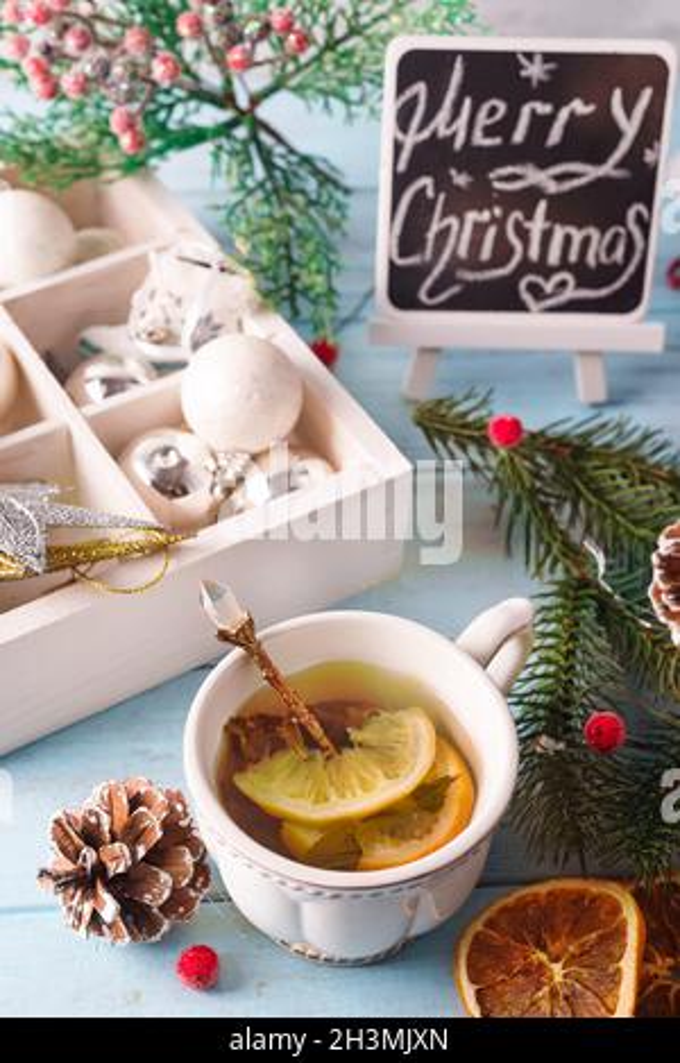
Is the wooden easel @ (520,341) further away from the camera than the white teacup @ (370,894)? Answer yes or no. Yes
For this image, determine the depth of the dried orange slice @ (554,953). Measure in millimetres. 650 millimetres
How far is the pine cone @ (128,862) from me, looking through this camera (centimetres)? 66.3 centimetres
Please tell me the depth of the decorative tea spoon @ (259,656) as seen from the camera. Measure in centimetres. 65.4 centimetres
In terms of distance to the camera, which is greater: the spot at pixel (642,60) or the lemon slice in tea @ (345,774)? The spot at pixel (642,60)
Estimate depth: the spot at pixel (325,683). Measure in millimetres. 681 millimetres
